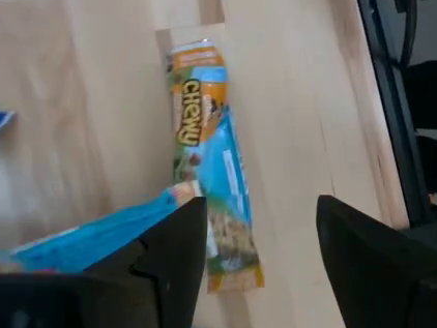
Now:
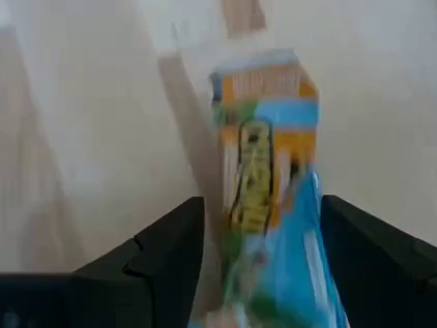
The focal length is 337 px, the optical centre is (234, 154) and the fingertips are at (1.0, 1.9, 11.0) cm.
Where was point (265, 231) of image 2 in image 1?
[197, 143]
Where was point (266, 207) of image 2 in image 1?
[197, 129]
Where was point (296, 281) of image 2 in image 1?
[218, 177]
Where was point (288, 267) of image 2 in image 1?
[214, 168]
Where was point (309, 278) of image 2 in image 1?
[226, 175]
